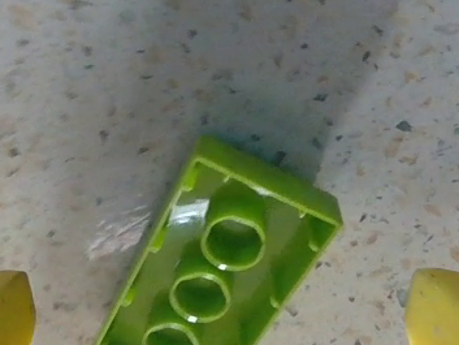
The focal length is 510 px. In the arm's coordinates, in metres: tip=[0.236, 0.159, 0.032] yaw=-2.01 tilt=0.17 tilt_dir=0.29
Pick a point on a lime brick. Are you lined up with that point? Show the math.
Lime brick: pixel (217, 292)
Going straight down, the gripper lands at: (225, 260)
Error right in the picture ≈ -0.002 m
Error up in the picture ≈ -0.011 m
Picture right, in the arm's axes = (cos(yaw), sin(yaw)) = (cos(-2.01), sin(-2.01)) = (-0.425, -0.905)
Picture up, in the arm's axes = (-sin(yaw), cos(yaw)) = (0.905, -0.425)
Move = error right × picture right + error up × picture up = -0.002 × (-0.425, -0.905) + (-0.011) × (0.905, -0.425) = (-0.009, 0.006) m
Goal = tip + move = (0.236, 0.159) + (-0.009, 0.006) = (0.227, 0.165) m
Distance to move = √((-0.009)² + 0.006²) = 0.011 m
Lined up (within 0.02 m)? 0.011 < 0.02, so yes
